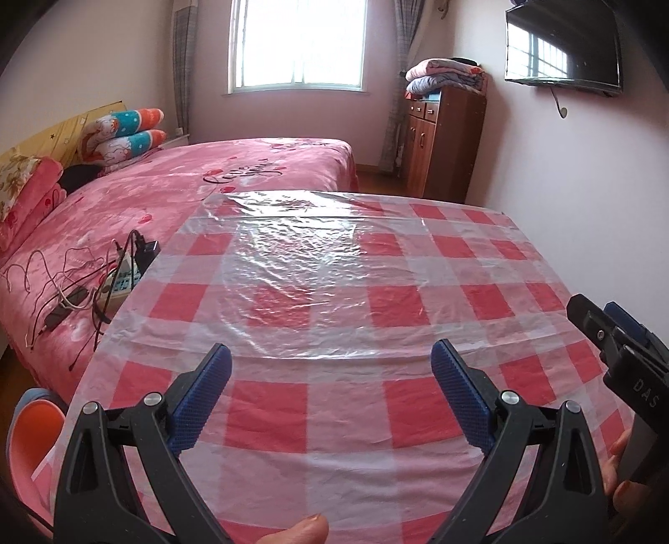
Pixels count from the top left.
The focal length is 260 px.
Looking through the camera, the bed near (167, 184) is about 809 mm away.
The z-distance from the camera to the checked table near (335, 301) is 248 mm.
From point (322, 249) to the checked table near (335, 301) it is 94 mm.
